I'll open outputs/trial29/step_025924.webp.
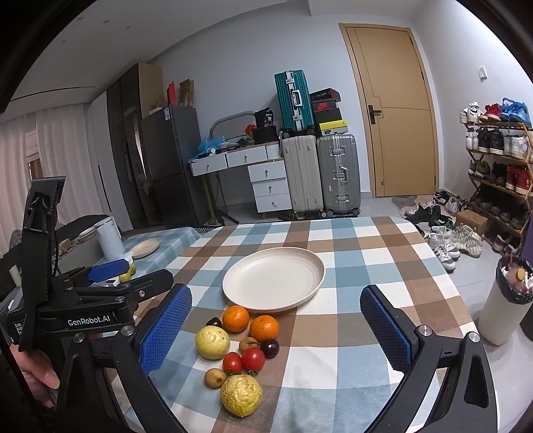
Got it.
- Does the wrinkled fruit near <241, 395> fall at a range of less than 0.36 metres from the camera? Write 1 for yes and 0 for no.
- 1
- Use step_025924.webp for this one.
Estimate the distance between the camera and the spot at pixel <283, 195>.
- 1.92 metres
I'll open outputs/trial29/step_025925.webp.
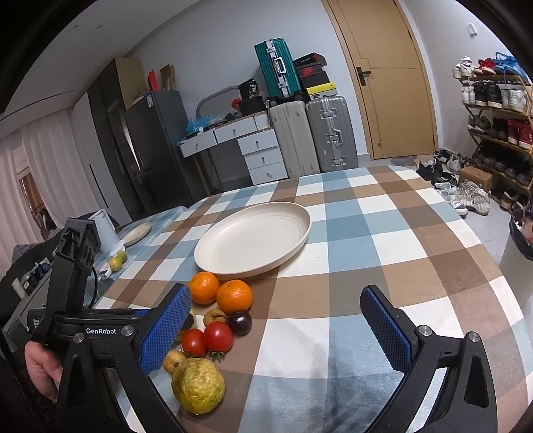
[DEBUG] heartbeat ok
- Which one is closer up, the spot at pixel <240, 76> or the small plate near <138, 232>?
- The small plate near <138, 232>
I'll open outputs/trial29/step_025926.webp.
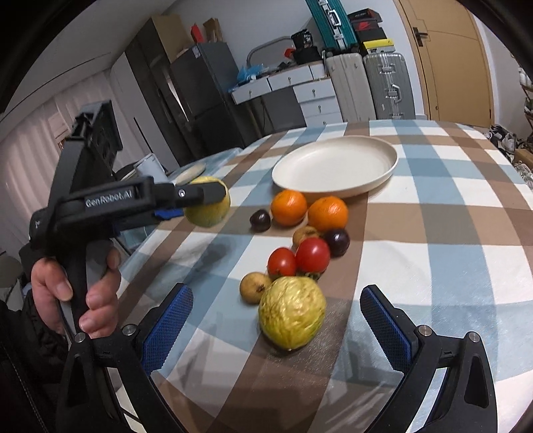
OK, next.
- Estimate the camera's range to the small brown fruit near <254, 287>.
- 0.16 metres
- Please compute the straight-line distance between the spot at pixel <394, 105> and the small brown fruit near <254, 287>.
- 1.77 metres
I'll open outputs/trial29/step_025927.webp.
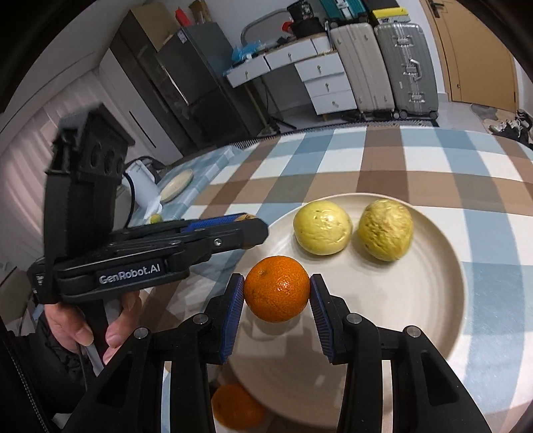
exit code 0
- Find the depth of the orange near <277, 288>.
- 0.11 metres
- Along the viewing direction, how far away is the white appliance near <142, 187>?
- 0.86 metres
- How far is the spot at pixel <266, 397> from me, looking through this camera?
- 0.11 metres
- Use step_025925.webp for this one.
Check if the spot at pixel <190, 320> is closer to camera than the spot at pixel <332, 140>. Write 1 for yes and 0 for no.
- 1
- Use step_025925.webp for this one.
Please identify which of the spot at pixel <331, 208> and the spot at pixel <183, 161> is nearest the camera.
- The spot at pixel <331, 208>
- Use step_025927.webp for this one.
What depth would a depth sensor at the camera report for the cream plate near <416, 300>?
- 0.12 metres
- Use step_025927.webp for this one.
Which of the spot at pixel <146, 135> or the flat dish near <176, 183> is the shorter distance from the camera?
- The flat dish near <176, 183>
